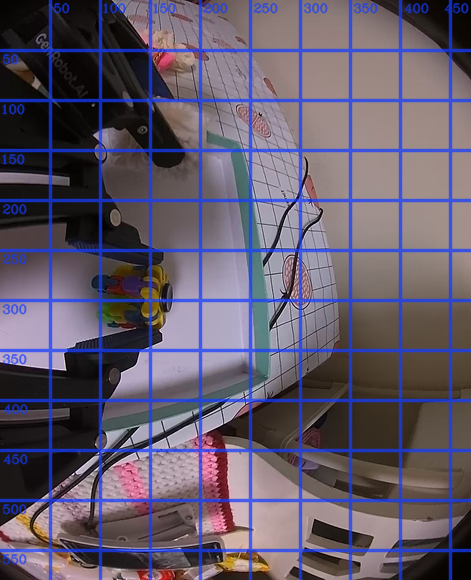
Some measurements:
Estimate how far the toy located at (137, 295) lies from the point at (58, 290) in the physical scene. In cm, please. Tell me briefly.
Best guess: 6.2 centimetres.

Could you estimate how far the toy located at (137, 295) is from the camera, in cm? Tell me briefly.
11.4 centimetres or so.

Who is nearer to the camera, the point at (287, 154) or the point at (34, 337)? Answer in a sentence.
The point at (34, 337) is in front.

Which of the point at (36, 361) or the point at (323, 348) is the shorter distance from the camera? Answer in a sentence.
The point at (36, 361) is the nearer one.

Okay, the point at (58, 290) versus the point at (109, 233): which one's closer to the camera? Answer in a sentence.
It looks like the point at (109, 233) is nearer.

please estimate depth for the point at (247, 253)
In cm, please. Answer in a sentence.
I'd estimate 19.5 centimetres.

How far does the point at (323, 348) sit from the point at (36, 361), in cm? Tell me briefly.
34.5 centimetres

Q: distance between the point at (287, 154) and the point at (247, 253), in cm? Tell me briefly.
Roughly 24.3 centimetres in a straight line.

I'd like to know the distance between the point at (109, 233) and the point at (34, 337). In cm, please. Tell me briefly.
Around 9.9 centimetres, point to point.

